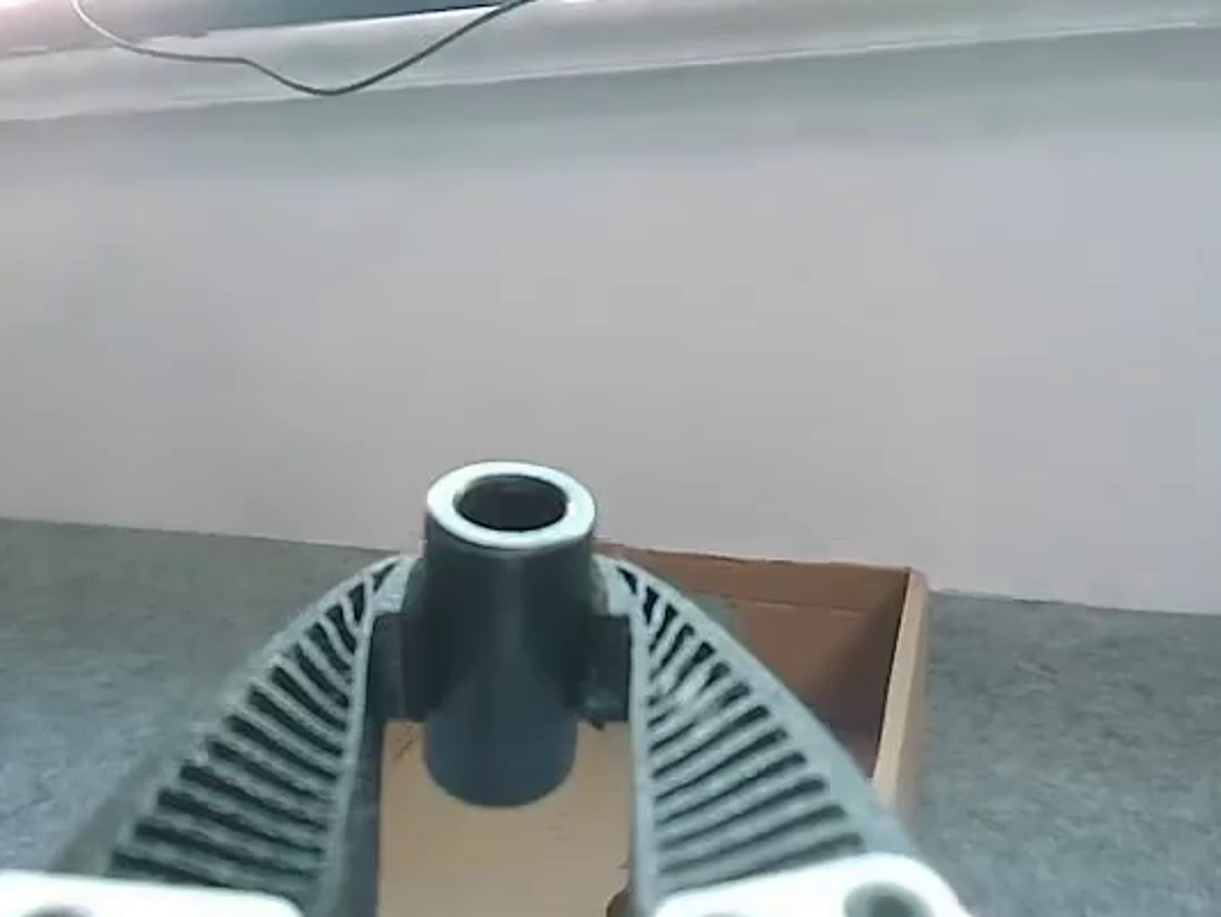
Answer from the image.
What's the actual width across the black sleeve? (Unit: centimeters) -> 2.2 cm
Report the longest visible dimension of the black sleeve. (Unit: centimeters) -> 3.9 cm
